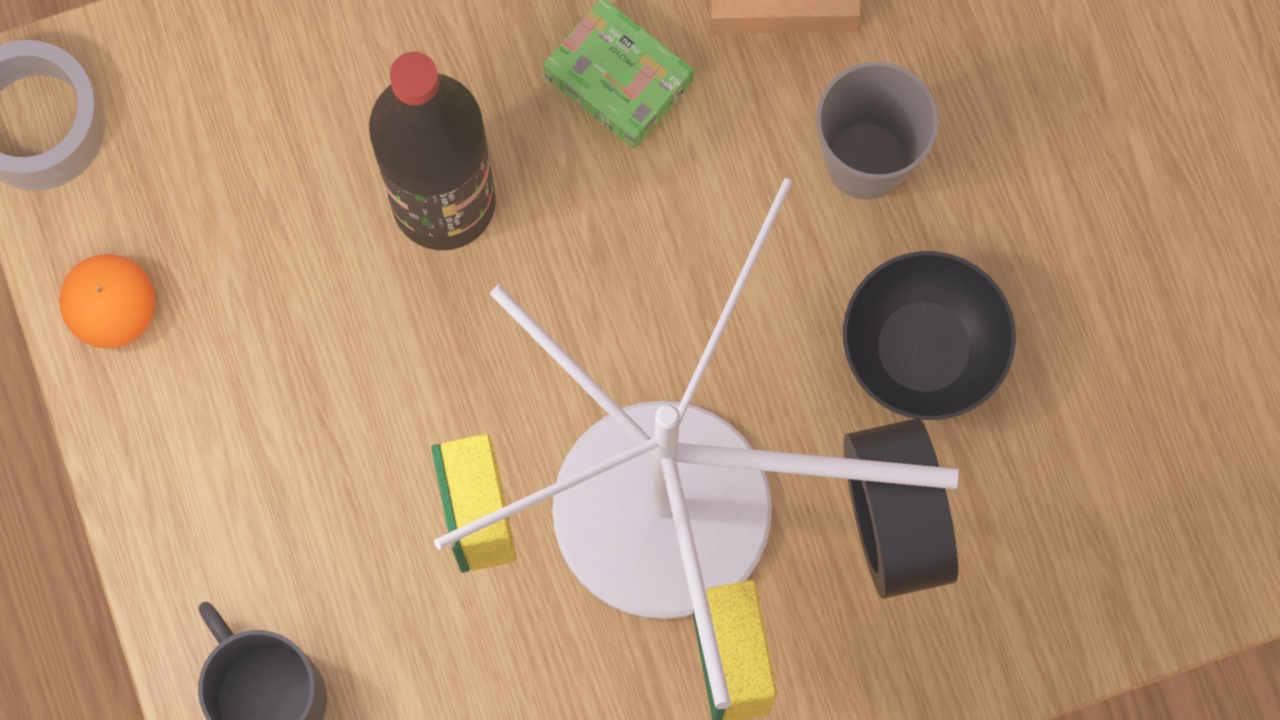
Determine the physical width of the cup at (875, 127).
Answer: Around 0.09 m
